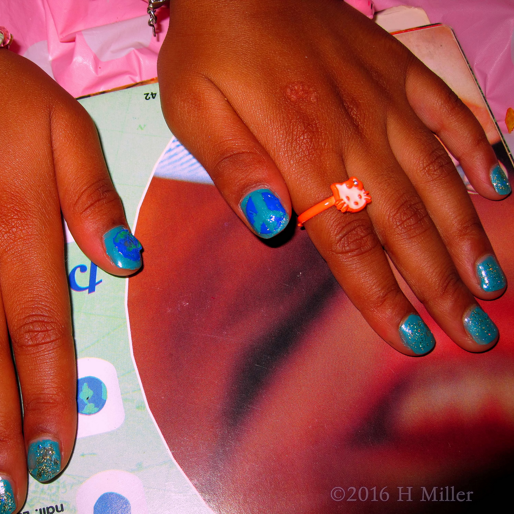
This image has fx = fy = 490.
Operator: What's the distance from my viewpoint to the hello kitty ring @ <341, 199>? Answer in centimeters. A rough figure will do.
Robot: 12
